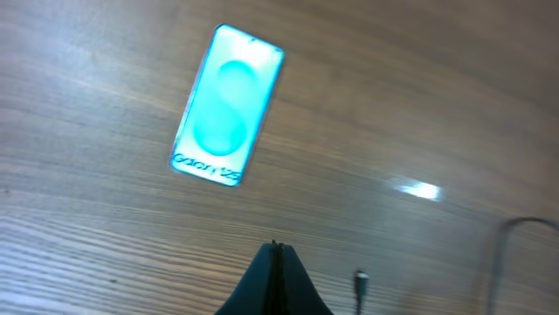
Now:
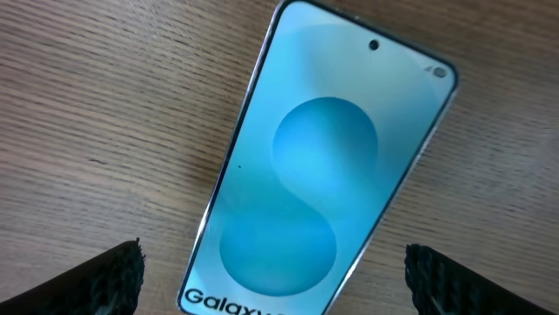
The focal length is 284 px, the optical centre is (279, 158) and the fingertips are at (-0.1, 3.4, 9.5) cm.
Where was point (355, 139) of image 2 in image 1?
[247, 78]
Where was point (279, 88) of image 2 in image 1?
[217, 57]
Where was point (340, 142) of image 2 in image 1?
[241, 79]
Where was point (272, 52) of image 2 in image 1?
[214, 44]
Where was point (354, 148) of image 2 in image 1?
[247, 81]
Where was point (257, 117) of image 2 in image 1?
[208, 68]
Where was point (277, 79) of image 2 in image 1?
[216, 53]
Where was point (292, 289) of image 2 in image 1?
[227, 151]
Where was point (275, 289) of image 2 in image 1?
[219, 151]
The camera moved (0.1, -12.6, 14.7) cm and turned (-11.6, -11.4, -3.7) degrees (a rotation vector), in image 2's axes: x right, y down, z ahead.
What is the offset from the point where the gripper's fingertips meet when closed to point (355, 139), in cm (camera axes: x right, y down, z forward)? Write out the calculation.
Same point in image 1: (247, 78)
Lens distortion: small
Without the rotation = (247, 78) rotated by (11.6, 11.4, 3.7) degrees = (311, 11)
Disparity in y = 11 - 139 = -128 px
Pixels from centre = 11 - 158 = -147 px
Depth = (focal length · move down - pixels from centre · move ahead) / disparity = (284 · (-12.6) - (-147) · 14.7) / (-128) = (-3578.4 - (-2160.9)) / (-128) = -1417.5 / (-128) = 11.1 cm
Right of the camera = (x - centre x) · depth / focal length = (355 - 279) · 11.1 / 284 = 3.0 cm
Down from the camera = (y - centre y) · depth / focal length = (139 - 158) · 11.1 / 284 = -0.7 cm
Offset = (right, down, depth) - fingertips = (3.0, -0.7, 11.1) - (-0.1, 3.4, 9.5) = (3.1, -4.1, 1.6) cm
Between the fingers? no
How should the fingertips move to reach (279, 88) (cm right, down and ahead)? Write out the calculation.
Same point in image 1: (217, 57)
Lens distortion: small
Without the rotation = (217, 57) rotated by (11.6, 11.4, 3.7) degrees = (280, -13)
Disparity in y = -13 - 88 = -101 px
Pixels from centre = -13 - 158 = -171 px
Depth = (focal length · move down - pixels from centre · move ahead) / disparity = (284 · (-12.6) - (-171) · 14.7) / (-101) = (-3578.4 - (-2513.7)) / (-101) = -1064.7 / (-101) = 10.5 cm
Right of the camera = (x - centre x) · depth / focal length = (279 - 279) · 10.5 / 284 = 0.0 cm
Down from the camera = (y - centre y) · depth / focal length = (88 - 158) · 10.5 / 284 = -2.6 cm
Offset = (right, down, depth) - fingertips = (0.0, -2.6, 10.5) - (-0.1, 3.4, 9.5) = (0.1, -6.0, 1.0) cm
Between the fingers? no
